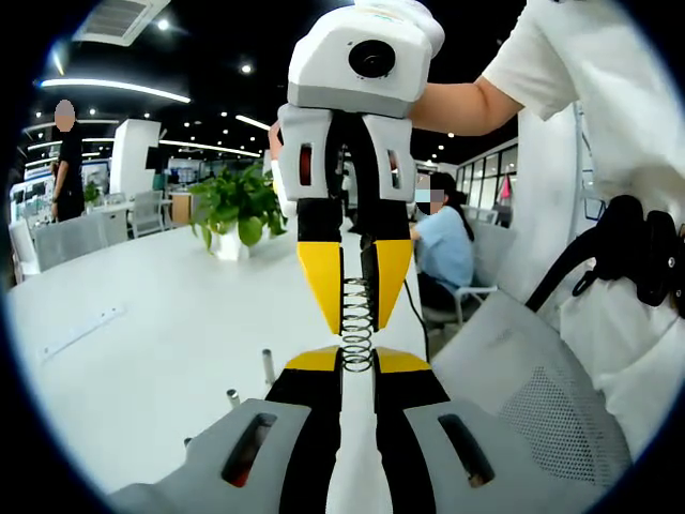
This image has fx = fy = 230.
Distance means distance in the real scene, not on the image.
How far is point (x=274, y=213) away from point (x=179, y=167)?
=> 618.1 centimetres
How far is point (x=478, y=178) away from point (x=345, y=80)?
=> 570.6 centimetres
How far is point (x=437, y=280) away from point (x=273, y=196)?
=> 96.9 centimetres
In this picture, how far from the camera is point (x=273, y=196)?
=> 62.4 centimetres
Which one is less deep in the scene, point (x=478, y=178) or point (x=297, y=79)?
=> Point (x=297, y=79)
What's the depth of point (x=179, y=167) in this frame?
=> 449.0 centimetres
Tell me the distance between the camera and point (x=437, y=280).
=> 119.9 centimetres
From the camera, how far is point (x=345, y=80)?
=> 9.2 centimetres
